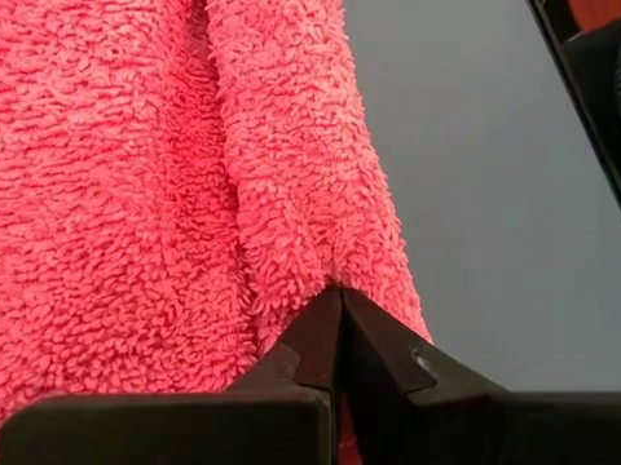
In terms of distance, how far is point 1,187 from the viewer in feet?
0.341

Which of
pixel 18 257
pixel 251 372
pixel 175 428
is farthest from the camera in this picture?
pixel 18 257

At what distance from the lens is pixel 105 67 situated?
0.122m

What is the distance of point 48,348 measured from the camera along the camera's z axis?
0.102 m

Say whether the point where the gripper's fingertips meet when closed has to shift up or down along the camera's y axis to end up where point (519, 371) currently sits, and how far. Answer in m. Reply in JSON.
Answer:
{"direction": "down", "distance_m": 0.046}

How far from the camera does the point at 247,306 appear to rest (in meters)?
0.118

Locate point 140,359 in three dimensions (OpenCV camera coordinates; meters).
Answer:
(-0.045, 0.034, 0.110)

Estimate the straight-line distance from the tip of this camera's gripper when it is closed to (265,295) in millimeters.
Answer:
20

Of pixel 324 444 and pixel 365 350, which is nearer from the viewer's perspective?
pixel 324 444

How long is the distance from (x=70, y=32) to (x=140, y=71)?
2.1 centimetres

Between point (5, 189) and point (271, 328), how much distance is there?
0.077 metres

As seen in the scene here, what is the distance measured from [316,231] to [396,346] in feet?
0.156

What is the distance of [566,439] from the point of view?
0.036 meters

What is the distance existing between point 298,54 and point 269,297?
0.234ft

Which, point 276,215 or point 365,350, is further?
point 276,215

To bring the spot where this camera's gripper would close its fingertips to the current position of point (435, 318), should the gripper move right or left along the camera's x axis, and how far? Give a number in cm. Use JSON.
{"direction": "right", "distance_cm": 4.6}

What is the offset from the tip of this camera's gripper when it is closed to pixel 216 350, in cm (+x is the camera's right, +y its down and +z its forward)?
(-3.3, 1.2, 0.5)

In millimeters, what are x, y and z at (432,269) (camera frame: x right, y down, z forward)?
(55, 17, 190)

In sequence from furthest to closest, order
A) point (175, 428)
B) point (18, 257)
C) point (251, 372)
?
point (18, 257) → point (251, 372) → point (175, 428)

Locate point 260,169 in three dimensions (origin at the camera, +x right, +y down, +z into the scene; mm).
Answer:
(-14, -18, 120)

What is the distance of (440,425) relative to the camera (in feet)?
0.157

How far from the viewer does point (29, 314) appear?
0.332 feet

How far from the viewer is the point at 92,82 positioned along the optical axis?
0.119 metres

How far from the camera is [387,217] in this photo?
0.114 metres

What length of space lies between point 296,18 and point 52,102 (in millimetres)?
74

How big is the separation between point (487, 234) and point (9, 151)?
0.209 meters
